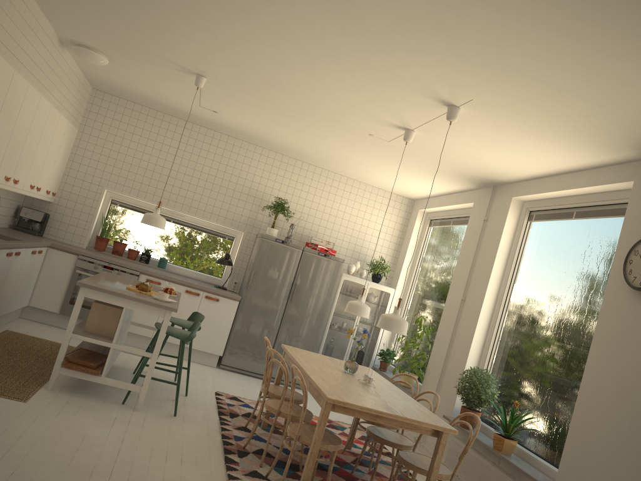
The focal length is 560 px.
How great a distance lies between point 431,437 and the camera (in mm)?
5559

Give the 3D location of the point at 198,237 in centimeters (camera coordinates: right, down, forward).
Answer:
(-164, 2, 749)

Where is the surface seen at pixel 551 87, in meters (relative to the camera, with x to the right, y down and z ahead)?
(1.36, -0.88, 3.27)

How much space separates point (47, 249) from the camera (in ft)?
21.0

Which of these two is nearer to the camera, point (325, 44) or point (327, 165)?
point (325, 44)

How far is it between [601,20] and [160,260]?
5.92 m

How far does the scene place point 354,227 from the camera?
7.80 m

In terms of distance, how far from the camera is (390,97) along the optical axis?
166 inches

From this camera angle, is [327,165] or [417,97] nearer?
[417,97]

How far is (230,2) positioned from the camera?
3.44 m

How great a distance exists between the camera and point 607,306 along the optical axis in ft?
12.6

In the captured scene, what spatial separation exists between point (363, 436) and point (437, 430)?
223cm

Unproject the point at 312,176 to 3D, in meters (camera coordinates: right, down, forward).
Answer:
(-0.12, -0.82, 7.67)

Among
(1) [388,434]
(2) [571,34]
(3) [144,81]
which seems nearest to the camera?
(2) [571,34]

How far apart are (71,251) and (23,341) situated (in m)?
1.33

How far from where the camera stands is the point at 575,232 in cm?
469

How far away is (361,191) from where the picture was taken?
7.82 m

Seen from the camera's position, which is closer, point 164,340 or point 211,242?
point 164,340

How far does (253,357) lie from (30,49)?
4.15m

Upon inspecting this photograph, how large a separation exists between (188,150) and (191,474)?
4685mm

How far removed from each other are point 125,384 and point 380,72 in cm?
308

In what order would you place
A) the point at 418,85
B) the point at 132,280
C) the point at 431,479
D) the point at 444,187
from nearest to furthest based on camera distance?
the point at 431,479 → the point at 418,85 → the point at 132,280 → the point at 444,187

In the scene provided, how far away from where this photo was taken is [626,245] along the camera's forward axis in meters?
3.85
